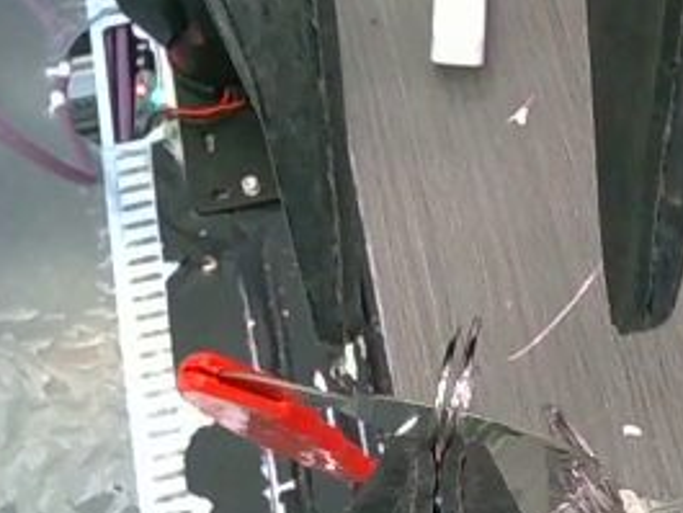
Not the pixel distance, the real one: how far is the point at (135, 462) from the point at (140, 166) in centimeters? No need to be exact. -> Straight line: 17 centimetres.
The point at (70, 140) is how far from the camera in centimeters? No need to be exact. -> 60 centimetres.
What's the camera's distance to the point at (109, 315) in centimeters? No need to be exact. -> Roughly 56 centimetres from the viewpoint.
